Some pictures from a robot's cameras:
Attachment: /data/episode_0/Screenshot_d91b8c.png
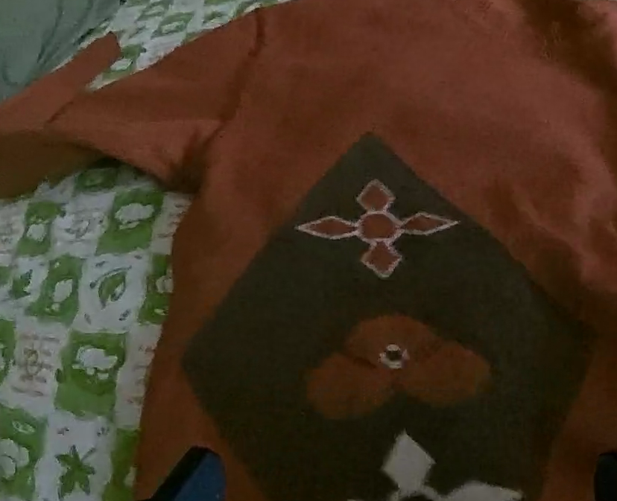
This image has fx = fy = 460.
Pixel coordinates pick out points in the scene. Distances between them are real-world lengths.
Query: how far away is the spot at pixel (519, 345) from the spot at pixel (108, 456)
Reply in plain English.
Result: I'd say 181 millimetres.
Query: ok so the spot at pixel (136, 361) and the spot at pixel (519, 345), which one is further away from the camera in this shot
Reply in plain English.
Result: the spot at pixel (136, 361)
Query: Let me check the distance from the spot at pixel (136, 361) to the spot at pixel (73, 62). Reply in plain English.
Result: About 329 millimetres apart.
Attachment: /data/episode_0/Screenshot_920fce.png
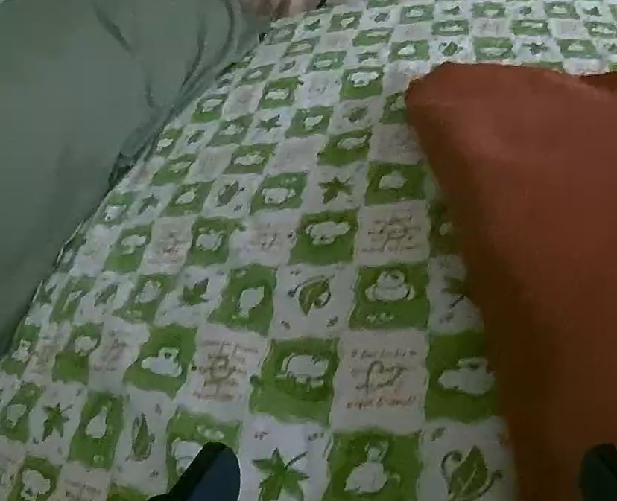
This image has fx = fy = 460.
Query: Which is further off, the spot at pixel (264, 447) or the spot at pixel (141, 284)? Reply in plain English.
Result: Farther: the spot at pixel (141, 284)
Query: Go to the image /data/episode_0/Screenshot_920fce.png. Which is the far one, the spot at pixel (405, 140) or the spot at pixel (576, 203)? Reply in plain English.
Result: Farther: the spot at pixel (405, 140)
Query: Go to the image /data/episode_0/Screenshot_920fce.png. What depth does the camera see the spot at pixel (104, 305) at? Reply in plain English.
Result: The depth is 294 millimetres.
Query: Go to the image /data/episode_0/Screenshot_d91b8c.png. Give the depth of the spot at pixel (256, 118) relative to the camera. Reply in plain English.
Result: That's 273 millimetres.
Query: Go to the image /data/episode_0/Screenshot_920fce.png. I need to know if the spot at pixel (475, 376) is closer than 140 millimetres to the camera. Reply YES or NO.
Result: NO
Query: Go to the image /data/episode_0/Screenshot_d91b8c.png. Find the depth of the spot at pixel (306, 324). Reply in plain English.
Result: The depth is 186 millimetres.
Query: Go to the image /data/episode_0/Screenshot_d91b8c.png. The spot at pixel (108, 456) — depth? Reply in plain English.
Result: 173 millimetres or so.
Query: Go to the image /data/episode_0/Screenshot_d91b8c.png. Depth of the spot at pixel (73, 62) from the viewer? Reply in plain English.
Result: Estimated at 377 millimetres.
